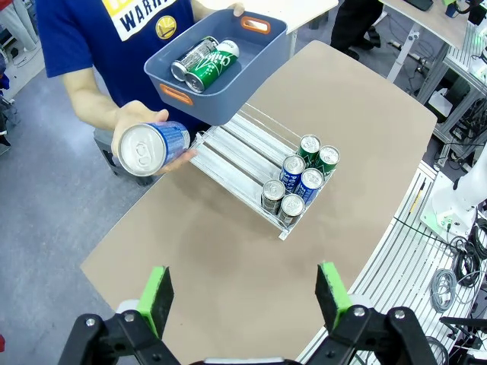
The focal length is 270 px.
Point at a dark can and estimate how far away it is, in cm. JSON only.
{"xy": [272, 189], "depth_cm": 61.5}
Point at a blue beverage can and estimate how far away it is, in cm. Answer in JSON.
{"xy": [312, 176], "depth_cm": 60.6}
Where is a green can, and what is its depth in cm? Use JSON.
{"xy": [215, 64], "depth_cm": 52.3}
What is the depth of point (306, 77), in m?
0.913
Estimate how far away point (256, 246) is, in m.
0.690
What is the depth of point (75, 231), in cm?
159.6
